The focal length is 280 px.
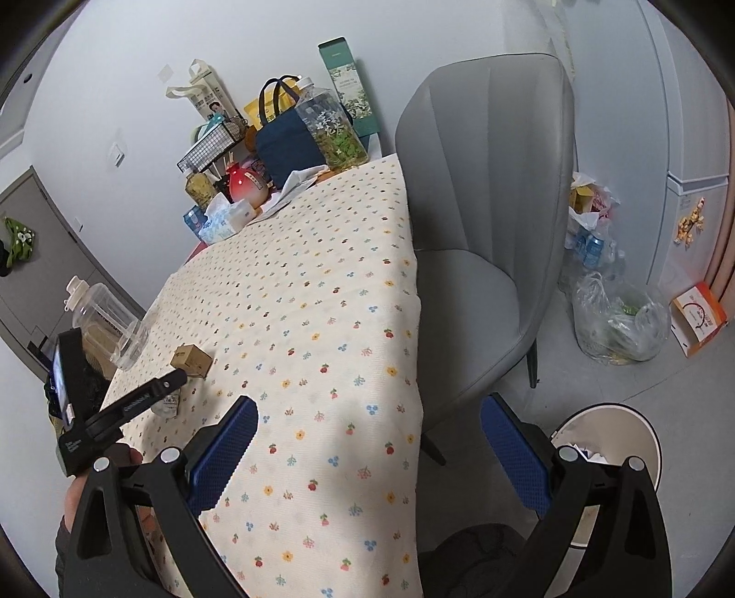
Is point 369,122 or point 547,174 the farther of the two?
point 369,122

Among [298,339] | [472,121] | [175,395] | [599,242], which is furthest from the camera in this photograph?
[599,242]

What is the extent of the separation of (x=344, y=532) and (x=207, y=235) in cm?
68.6

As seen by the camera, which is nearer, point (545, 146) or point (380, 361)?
point (380, 361)

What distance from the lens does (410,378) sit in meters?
0.21

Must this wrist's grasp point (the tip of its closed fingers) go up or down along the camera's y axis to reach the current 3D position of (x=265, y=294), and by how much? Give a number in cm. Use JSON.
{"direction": "up", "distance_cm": 6.3}

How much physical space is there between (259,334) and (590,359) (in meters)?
0.98

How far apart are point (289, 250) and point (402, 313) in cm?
22.0

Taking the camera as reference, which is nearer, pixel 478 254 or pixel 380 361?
pixel 380 361

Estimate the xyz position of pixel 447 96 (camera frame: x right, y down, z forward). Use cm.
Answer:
(17.1, -46.8, 45.3)

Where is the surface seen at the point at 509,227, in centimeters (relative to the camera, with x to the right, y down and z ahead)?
(27.9, -17.3, 48.8)

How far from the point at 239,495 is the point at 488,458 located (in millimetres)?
775

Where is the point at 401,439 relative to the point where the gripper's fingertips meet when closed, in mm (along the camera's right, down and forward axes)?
(21, 44, 41)

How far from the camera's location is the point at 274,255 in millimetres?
393

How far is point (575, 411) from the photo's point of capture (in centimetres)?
66.0

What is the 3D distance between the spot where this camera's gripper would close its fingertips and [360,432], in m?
0.05

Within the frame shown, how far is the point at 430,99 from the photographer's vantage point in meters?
0.49

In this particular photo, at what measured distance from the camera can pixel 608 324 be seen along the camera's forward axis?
61.1 cm

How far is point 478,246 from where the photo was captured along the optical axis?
2.072 feet

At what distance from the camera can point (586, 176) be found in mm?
717

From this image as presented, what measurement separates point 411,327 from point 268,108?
0.80 metres

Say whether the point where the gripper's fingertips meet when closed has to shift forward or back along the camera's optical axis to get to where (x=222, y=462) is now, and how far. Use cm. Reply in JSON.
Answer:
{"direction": "back", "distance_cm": 5.5}

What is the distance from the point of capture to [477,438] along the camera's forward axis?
0.77 meters

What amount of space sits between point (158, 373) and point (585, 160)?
53.82 inches

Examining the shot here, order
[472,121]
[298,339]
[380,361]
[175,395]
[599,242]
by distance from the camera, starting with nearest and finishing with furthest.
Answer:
[380,361], [298,339], [175,395], [472,121], [599,242]

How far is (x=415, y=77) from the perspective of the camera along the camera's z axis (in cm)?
65.9

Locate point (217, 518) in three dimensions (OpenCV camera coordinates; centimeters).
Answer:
(-11.6, 15.7, 15.3)
